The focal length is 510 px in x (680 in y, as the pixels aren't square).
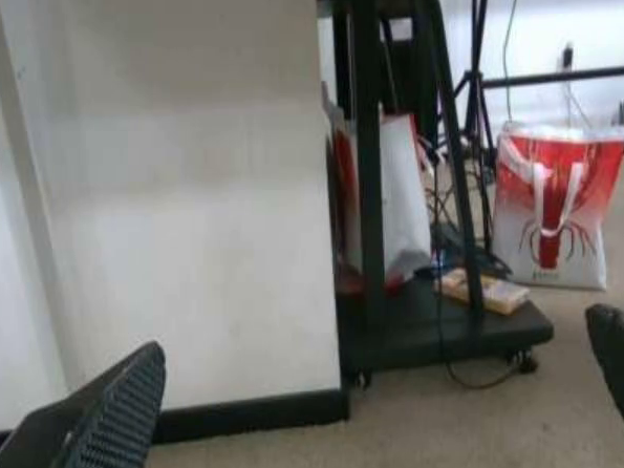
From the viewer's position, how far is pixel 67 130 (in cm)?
81.6

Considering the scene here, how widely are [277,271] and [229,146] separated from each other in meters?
0.173

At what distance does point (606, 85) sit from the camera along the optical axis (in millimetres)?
2917

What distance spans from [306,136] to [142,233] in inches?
11.53

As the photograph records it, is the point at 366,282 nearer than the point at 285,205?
No

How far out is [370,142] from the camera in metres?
0.959

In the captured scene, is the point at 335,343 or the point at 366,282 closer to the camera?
the point at 335,343

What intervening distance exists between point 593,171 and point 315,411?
0.841 metres

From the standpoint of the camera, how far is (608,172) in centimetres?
123.7

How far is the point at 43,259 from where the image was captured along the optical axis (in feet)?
2.525

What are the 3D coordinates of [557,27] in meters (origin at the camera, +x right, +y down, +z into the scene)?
(1.385, -0.858, 2.891)

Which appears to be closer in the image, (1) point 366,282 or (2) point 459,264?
(1) point 366,282

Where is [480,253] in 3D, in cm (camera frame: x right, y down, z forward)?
(46.0, 4.3, 136.1)

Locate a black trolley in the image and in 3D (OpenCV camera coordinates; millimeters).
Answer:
(412, 313), at (220, 130, 1078)

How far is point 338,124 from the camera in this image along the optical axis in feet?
3.652

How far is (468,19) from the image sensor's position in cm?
271.7

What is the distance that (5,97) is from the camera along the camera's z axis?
714 millimetres

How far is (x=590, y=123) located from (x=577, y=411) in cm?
249.4
